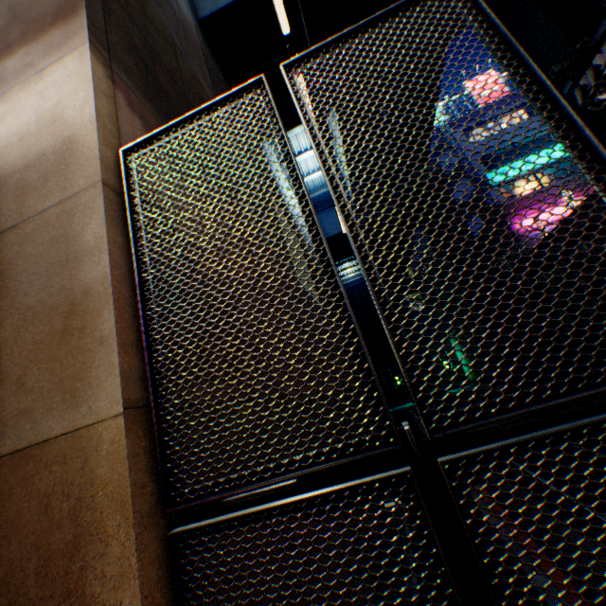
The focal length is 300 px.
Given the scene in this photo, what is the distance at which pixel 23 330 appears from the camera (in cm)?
187

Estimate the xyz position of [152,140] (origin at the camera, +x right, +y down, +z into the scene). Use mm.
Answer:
(-1093, -1183, 2207)

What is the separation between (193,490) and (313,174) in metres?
18.4

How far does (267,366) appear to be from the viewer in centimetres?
369

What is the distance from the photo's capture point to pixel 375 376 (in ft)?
4.46

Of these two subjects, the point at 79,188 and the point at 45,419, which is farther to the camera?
the point at 79,188

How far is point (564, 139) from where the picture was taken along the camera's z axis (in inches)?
57.0

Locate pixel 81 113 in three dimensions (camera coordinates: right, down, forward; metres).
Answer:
(-1.66, -1.43, 2.28)

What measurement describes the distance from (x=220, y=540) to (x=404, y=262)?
37551 millimetres

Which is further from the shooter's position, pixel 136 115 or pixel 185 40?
pixel 185 40

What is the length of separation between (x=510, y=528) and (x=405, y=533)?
6.14 ft

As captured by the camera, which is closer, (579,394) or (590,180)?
(579,394)

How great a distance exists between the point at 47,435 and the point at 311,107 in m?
4.40

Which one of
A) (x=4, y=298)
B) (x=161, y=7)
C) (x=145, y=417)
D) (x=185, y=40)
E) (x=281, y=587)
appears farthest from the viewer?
(x=185, y=40)

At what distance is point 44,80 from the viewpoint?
254cm

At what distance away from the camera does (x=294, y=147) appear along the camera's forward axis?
15820 mm

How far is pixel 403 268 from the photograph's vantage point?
37906 mm

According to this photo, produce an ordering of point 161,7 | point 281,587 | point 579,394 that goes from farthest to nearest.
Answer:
point 161,7 > point 281,587 > point 579,394

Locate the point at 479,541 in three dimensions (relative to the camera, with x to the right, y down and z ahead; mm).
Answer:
(676, 911, 1159)

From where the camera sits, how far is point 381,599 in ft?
14.2

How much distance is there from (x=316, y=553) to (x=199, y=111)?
4.10 meters

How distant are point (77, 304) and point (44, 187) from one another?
105 centimetres

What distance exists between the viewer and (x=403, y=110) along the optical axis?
16.0 metres
